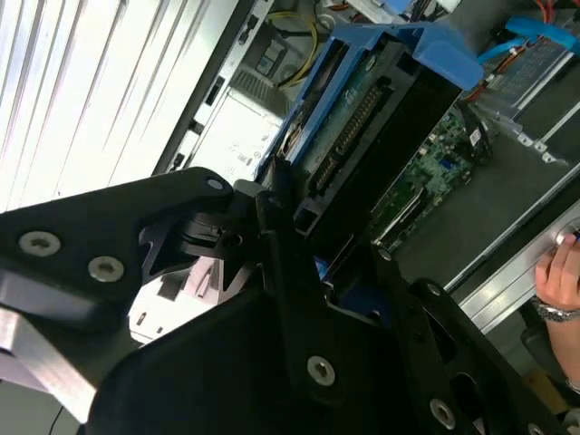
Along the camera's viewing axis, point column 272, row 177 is 0.153 metres out.
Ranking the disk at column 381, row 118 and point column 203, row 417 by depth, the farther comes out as the disk at column 381, row 118.
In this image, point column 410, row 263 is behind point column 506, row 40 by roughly 0.134 metres.
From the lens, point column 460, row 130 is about 0.471 metres away.
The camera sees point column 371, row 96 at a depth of 0.118 metres.
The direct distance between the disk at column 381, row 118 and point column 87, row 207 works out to 0.087 metres.
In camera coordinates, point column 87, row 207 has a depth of 0.078 metres.
